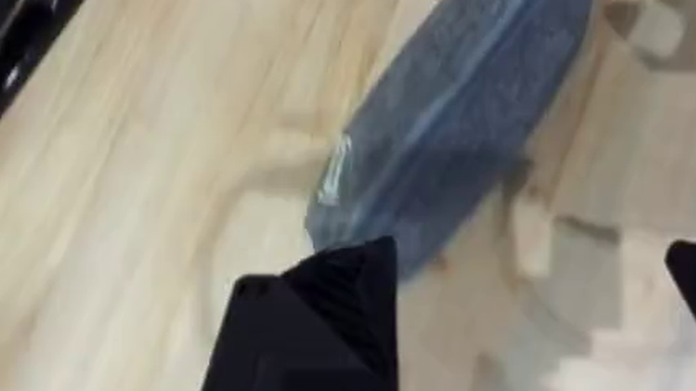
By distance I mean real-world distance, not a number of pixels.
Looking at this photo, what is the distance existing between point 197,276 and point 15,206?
12.3cm

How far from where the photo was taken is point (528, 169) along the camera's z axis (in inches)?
14.35

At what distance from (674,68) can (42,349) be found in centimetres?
43.3

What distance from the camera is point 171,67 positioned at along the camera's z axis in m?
0.391

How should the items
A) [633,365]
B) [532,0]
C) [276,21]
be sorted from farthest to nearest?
[276,21], [633,365], [532,0]

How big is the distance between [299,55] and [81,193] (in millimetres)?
162

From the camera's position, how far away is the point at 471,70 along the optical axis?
0.291m

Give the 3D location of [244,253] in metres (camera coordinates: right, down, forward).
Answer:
(-0.064, 0.037, 0.376)

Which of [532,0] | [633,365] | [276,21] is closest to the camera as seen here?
[532,0]

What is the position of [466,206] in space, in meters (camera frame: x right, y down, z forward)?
(0.070, 0.007, 0.342)

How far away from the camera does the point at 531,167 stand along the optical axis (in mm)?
365

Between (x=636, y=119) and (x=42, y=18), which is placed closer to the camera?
(x=636, y=119)

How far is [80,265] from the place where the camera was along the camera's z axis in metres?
0.384

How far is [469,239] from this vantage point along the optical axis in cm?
36.4

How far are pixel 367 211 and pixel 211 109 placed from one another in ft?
0.507

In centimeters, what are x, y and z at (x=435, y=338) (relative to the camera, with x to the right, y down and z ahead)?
(5.4, 8.8, 36.0)

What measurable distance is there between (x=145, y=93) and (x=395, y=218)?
19.7cm

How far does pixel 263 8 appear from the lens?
0.389m

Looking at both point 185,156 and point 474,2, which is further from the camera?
point 185,156

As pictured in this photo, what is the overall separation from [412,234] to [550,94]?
12.7 centimetres

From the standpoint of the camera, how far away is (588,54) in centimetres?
36.8

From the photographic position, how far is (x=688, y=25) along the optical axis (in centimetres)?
36.4
